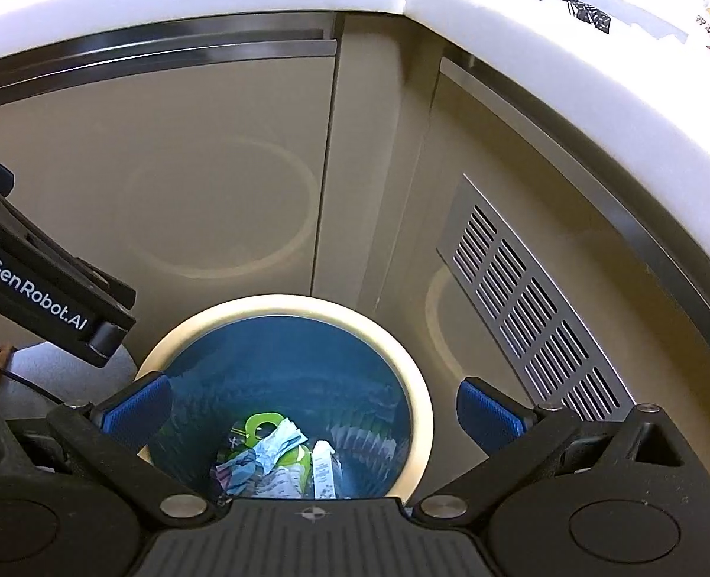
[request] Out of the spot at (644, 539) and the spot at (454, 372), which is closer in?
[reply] the spot at (644, 539)
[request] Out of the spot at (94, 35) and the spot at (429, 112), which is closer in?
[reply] the spot at (94, 35)
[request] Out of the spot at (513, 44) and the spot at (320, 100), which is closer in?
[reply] the spot at (513, 44)
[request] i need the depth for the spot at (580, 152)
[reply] approximately 21.4cm
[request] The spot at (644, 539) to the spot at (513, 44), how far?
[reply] approximately 24.7cm
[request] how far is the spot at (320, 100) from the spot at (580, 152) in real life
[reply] approximately 21.9cm
